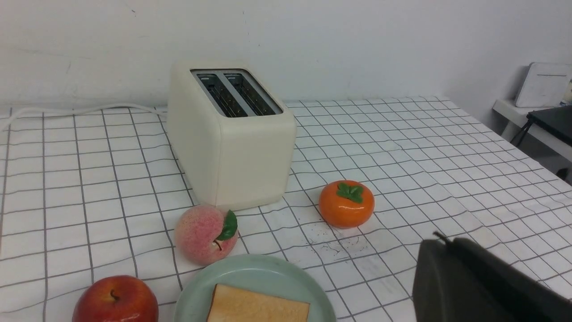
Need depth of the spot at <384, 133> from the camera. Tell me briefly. Roughly 96.1 centimeters from the viewpoint.
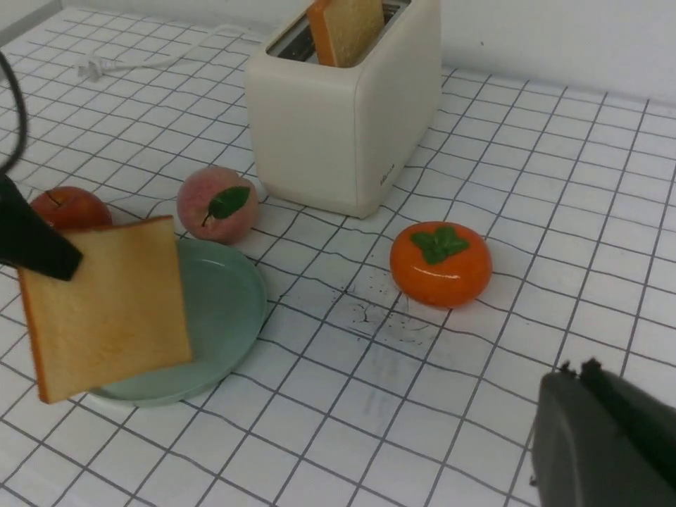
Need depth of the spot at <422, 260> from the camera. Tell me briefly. Roughly 53.3 centimeters from the viewpoint.
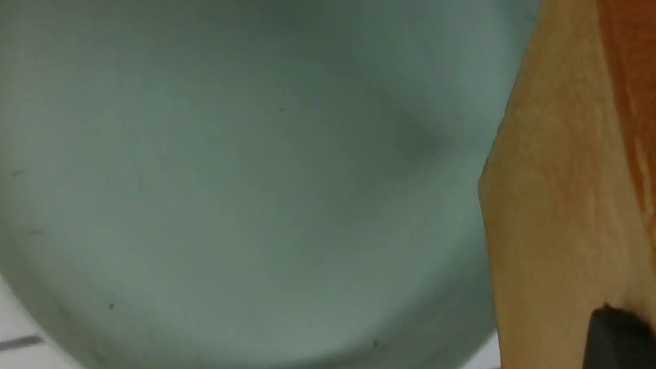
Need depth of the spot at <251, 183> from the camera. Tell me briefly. Roughly 22.2 centimeters from the viewpoint.
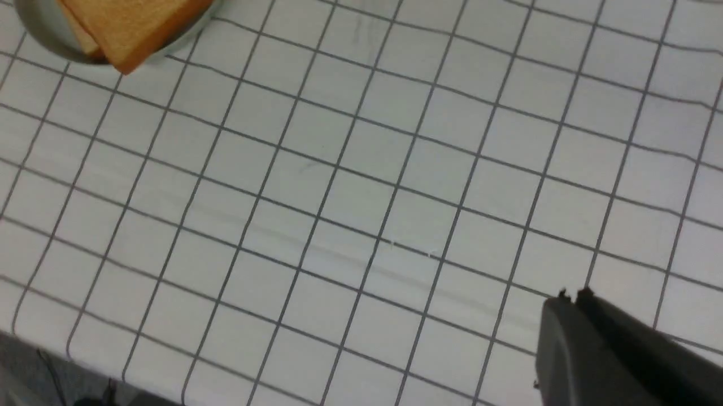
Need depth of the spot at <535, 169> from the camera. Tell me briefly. Roughly 36.1 centimeters from the viewpoint.
